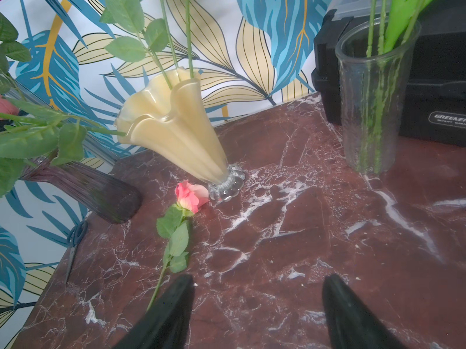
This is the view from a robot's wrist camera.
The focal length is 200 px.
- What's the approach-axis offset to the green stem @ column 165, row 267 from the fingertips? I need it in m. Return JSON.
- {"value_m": 0.203}
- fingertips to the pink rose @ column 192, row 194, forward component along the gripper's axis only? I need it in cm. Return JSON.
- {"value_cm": 28.5}
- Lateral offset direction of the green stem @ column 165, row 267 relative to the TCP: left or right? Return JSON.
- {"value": "left"}
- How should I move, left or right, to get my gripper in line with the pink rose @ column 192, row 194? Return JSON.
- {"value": "left"}
